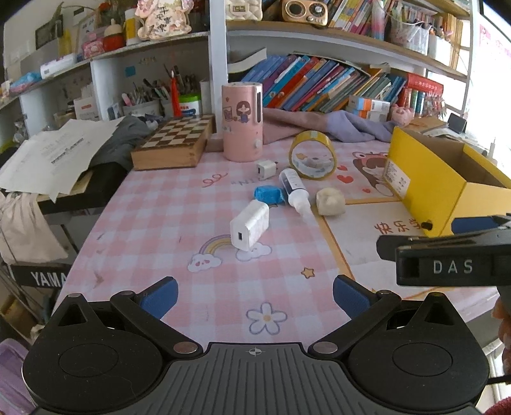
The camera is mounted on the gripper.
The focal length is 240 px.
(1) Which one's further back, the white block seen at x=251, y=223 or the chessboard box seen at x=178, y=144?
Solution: chessboard box
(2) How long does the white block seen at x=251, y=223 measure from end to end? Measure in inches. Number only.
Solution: 2.7
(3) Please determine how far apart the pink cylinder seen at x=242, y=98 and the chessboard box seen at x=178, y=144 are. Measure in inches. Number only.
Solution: 6.4
